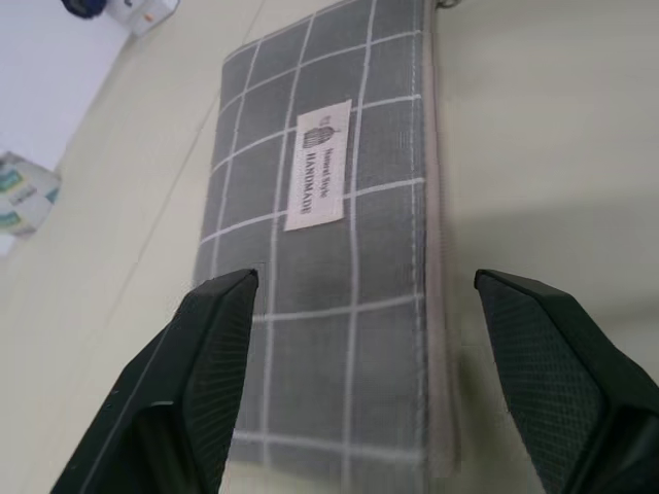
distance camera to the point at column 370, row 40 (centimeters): 17.8
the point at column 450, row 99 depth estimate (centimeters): 15.5
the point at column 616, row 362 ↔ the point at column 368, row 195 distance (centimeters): 9.3
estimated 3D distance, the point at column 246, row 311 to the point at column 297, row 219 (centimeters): 6.4
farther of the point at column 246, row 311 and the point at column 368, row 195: point at column 368, row 195
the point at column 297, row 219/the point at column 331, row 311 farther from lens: point at column 297, row 219
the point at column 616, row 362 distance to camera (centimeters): 6.2
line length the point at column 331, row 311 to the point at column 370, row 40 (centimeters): 12.3
